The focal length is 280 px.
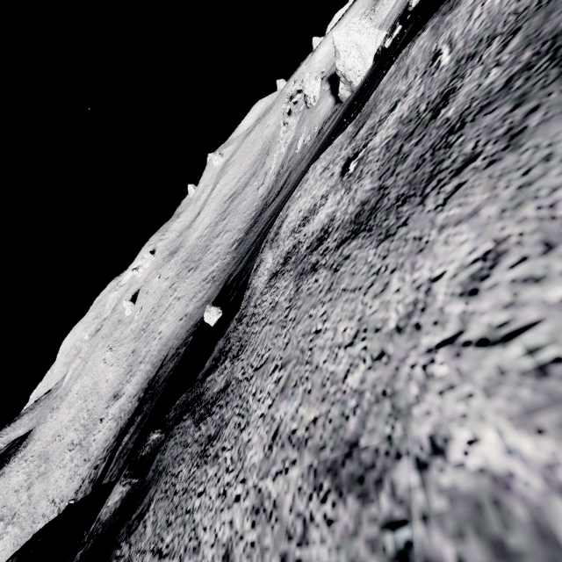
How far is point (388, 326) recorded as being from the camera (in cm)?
91

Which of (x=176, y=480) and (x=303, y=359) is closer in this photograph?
(x=303, y=359)

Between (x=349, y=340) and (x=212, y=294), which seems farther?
(x=212, y=294)

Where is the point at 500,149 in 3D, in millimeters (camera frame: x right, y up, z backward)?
(667, 400, -856)

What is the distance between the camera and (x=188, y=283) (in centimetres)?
3594

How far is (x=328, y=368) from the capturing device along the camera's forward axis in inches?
42.0

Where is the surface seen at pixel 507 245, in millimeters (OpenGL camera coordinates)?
(555, 87, -690)

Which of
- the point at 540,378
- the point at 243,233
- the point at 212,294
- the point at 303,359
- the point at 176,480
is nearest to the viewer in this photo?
the point at 540,378

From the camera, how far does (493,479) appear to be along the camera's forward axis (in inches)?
20.4

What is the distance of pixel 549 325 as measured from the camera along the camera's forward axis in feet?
1.79

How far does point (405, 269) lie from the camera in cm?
96

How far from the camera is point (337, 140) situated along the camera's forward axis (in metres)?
2.54

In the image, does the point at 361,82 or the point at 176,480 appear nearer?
the point at 176,480

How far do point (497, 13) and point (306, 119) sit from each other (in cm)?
2661

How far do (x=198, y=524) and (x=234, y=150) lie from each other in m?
72.3

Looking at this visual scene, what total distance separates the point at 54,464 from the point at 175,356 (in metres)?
40.9

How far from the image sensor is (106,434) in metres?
28.8

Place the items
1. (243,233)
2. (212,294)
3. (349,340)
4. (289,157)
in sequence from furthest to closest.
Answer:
(243,233), (289,157), (212,294), (349,340)

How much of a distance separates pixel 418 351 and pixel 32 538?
341 inches

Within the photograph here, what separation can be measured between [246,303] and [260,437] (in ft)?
5.42

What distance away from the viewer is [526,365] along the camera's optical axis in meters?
0.55

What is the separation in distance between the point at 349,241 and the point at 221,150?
81.4 meters

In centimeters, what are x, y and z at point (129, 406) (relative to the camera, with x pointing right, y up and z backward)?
(-1361, -1124, -2525)
